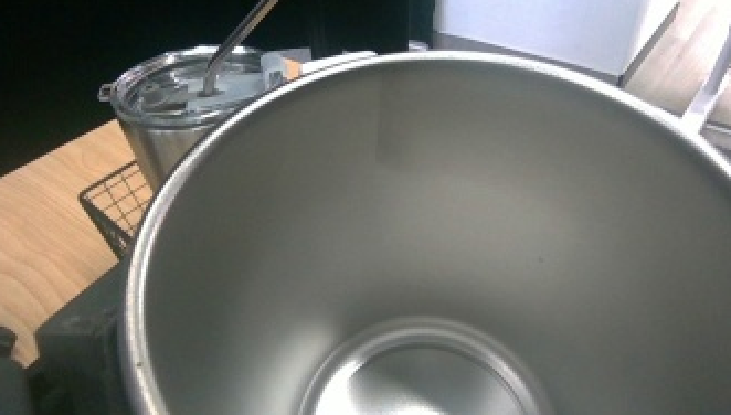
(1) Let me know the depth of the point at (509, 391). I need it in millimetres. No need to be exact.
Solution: 109 millimetres or so.
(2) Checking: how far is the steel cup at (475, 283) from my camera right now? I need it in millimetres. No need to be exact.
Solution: Somewhere near 114 millimetres.
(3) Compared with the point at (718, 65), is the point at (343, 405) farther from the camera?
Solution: Nope.
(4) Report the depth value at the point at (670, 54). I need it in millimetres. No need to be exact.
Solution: Maybe 1817 millimetres.
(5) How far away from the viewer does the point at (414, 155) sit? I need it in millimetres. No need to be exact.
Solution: I'd say 101 millimetres.
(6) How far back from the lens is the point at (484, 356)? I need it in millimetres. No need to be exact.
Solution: 116 millimetres or so.
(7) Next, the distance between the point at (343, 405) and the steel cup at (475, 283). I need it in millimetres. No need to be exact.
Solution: The distance is about 42 millimetres.
